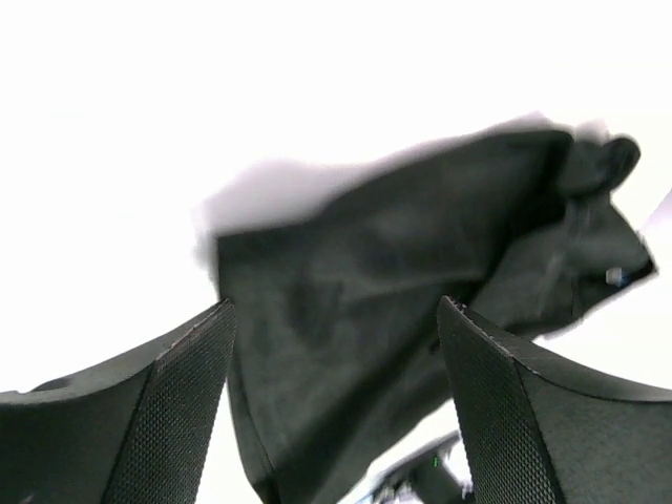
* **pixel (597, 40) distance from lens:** 23.0 centimetres.
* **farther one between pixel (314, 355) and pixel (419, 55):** Pixel (314, 355).
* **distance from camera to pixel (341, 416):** 30.5 centimetres.
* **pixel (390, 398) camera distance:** 34.0 centimetres.
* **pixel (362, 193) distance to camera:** 17.9 centimetres.
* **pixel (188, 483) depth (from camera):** 10.3 centimetres.
